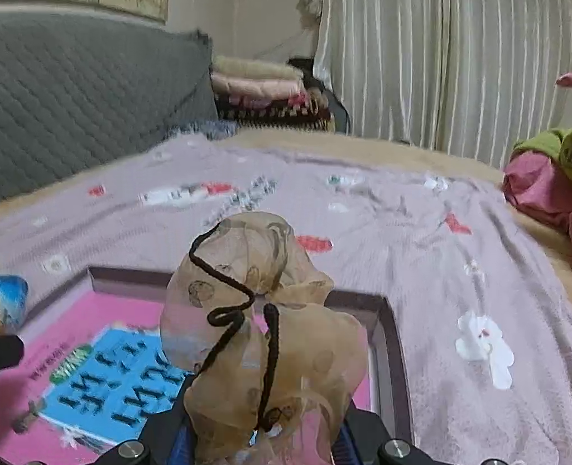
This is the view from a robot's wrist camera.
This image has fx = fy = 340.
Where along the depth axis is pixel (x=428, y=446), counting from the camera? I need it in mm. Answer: 165 millimeters
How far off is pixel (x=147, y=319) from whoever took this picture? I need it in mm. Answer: 282 millimeters
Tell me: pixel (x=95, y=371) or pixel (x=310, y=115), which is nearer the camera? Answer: pixel (x=95, y=371)
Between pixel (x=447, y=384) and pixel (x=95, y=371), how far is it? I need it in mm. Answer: 266 millimeters
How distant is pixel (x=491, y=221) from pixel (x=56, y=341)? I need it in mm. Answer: 681 millimeters
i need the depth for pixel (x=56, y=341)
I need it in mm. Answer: 239 millimeters
